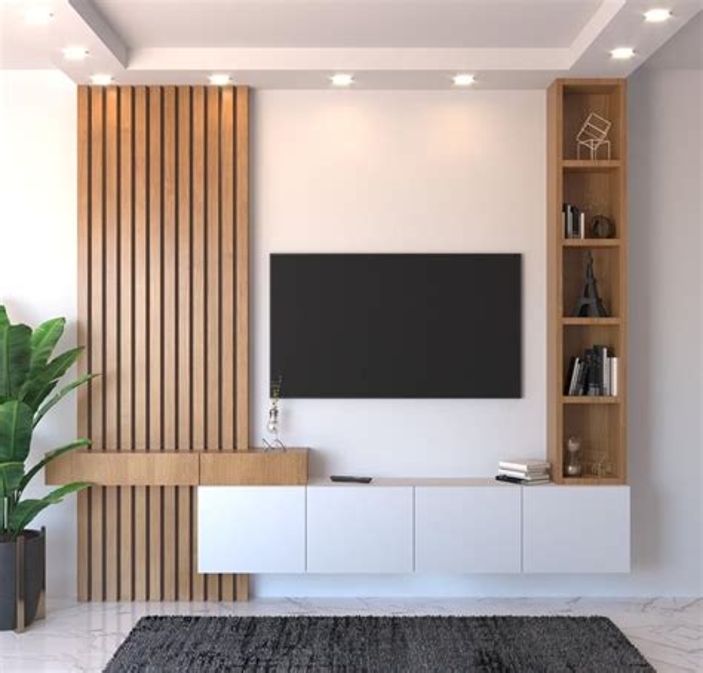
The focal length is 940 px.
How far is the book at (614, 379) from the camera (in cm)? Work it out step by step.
Edges: (613, 356), (613, 396)
Real size parallel to the image plane ~ 20.7 cm
Size in pixels = 396 - 356 = 40 px
Distance = focal length * real size / size in pixels = 940 * 20.7 / 40 = 486.4 cm
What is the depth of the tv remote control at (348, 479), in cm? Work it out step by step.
Edges: (329, 478), (371, 480)
Real size parallel to the image plane ~ 22.1 cm
Size in pixels = sqrt((371 - 329)**2 + (480 - 478)**2) = 42 px
Distance = focal length * real size / size in pixels = 940 * 22.1 / 42 = 494.6 cm
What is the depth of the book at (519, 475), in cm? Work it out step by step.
Edges: (495, 475), (549, 477)
Real size parallel to the image plane ~ 28.1 cm
Size in pixels = sqrt((549 - 495)**2 + (477 - 475)**2) = 54 px
Distance = focal length * real size / size in pixels = 940 * 28.1 / 54 = 489.1 cm
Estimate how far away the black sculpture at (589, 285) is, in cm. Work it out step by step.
Edges: (588, 253), (605, 317)
Real size parallel to the image plane ~ 34.5 cm
Size in pixels = sqrt((605 - 588)**2 + (317 - 253)**2) = 66 px
Distance = focal length * real size / size in pixels = 940 * 34.5 / 66 = 491.4 cm
